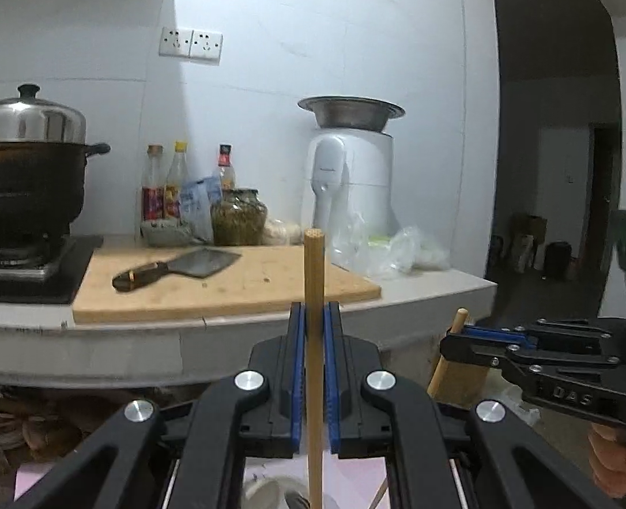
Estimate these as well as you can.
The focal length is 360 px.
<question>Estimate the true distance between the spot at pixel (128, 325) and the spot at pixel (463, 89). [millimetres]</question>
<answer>I get 1475 millimetres.</answer>
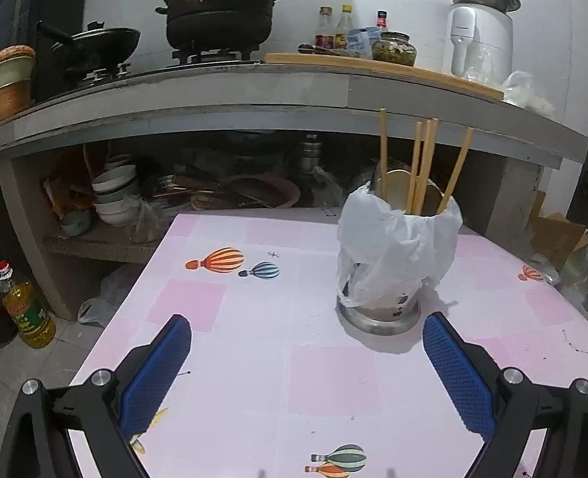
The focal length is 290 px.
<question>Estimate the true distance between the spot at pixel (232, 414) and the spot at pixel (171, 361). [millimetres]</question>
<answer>I get 202 millimetres.</answer>
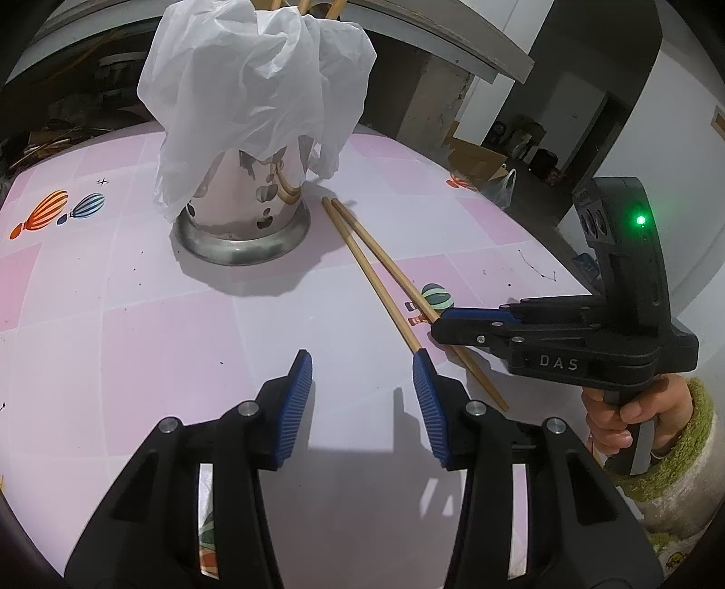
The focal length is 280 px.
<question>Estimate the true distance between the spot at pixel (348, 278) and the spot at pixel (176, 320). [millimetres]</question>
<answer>I get 126 millimetres.</answer>
